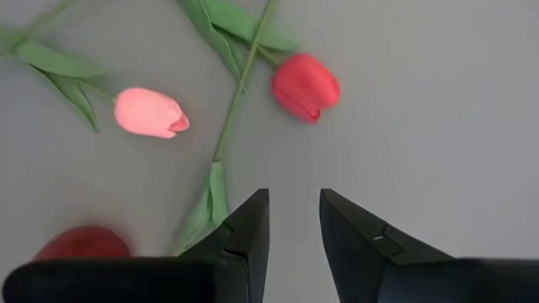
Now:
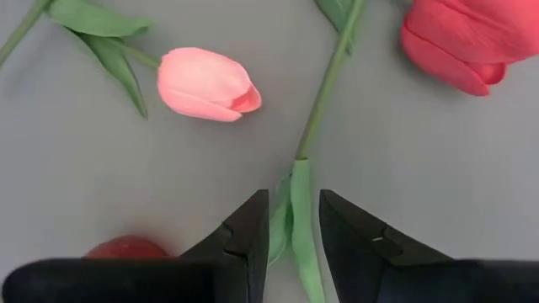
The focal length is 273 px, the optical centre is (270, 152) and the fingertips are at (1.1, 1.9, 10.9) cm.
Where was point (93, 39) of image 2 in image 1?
[56, 76]
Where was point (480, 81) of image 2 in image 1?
[310, 117]
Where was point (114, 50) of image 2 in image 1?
[73, 84]
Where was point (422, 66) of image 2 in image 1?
[284, 105]
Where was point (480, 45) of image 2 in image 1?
[307, 99]
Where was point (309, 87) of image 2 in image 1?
[220, 114]
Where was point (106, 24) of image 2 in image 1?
[70, 68]
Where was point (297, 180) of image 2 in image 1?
[214, 175]
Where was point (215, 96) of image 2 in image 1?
[157, 121]
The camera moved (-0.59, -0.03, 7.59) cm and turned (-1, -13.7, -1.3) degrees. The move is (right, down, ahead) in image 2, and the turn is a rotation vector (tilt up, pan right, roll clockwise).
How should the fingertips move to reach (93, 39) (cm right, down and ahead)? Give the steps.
In image 1: (56, 76)
Lens distortion: small
With the camera's turn undone = (56, 76) rotated by (1, 13.7, 1.3) degrees = (147, 78)
Shift in x = 147 - 93 = 54 px
Pixels from centre = 147 - 270 = -123 px
Depth = (focal length × move right - pixels from centre × move ahead) / shift = (273 × (-0.59) - (-123) × 7.59) / 54 = (-161.07 - (-933.57)) / 54 = 772.5 / 54 = 14.3 cm
Right of the camera ≈ -9.5 cm
Down from the camera ≈ -6.0 cm
Offset = (right, down, depth) - fingertips = (-9.5, -6.0, 14.3) - (1.1, 1.9, 10.9) = (-10.6, -7.9, 3.4) cm
Between the fingers? no
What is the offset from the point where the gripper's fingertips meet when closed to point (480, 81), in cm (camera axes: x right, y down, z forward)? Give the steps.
In image 1: (310, 117)
Lens distortion: small
With the camera's turn undone = (310, 117) rotated by (1, 13.7, 1.3) degrees = (382, 111)
Shift in x = 382 - 480 = -98 px
Pixels from centre = 382 - 270 = 112 px
Depth = (focal length × move right - pixels from centre × move ahead) / shift = (273 × (-0.59) - 112 × 7.59) / (-98) = (-161.07 - 850.08) / (-98) = -1011.15 / (-98) = 10.3 cm
Right of the camera = (x - centre x) × depth / focal length = (480 - 270) × 10.3 / 273 = 7.9 cm
Down from the camera = (y - centre y) × depth / focal length = (81 - 152) × 10.3 / 273 = -2.7 cm
Offset = (right, down, depth) - fingertips = (7.9, -2.7, 10.3) - (1.1, 1.9, 10.9) = (6.8, -4.6, -0.6) cm
Between the fingers? no
